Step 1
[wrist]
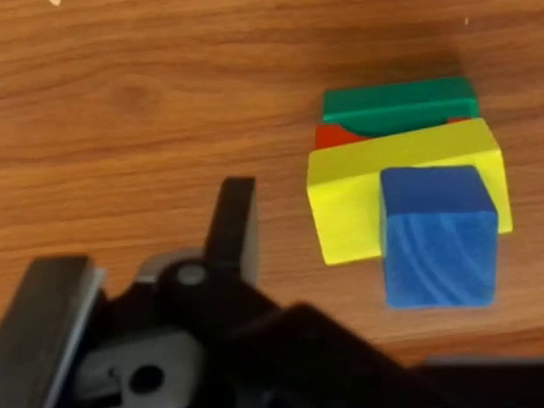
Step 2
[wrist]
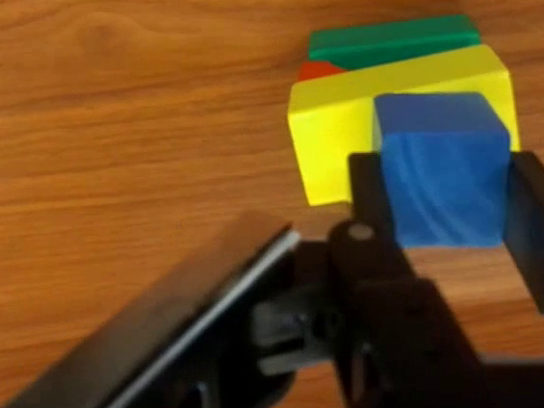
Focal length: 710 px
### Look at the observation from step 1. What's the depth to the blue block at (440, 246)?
0.177 m

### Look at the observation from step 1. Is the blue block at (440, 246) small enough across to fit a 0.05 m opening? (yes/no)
yes

